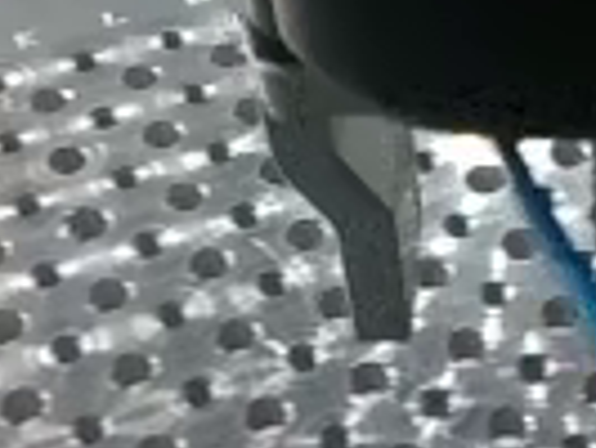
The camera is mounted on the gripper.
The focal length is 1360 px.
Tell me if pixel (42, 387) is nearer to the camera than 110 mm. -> No
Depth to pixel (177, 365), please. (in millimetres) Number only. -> 269
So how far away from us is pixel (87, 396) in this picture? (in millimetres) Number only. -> 267
